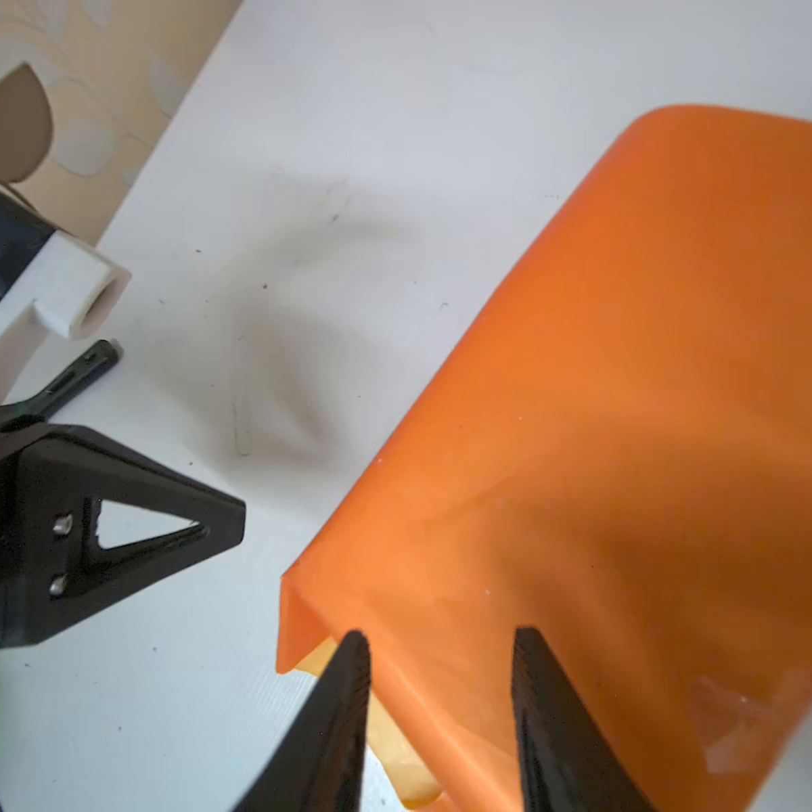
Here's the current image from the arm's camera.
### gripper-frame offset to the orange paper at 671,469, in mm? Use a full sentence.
The hand-frame displacement from the fingertips to the orange paper at 671,469 is 67mm to the right, 12mm up and 44mm forward.

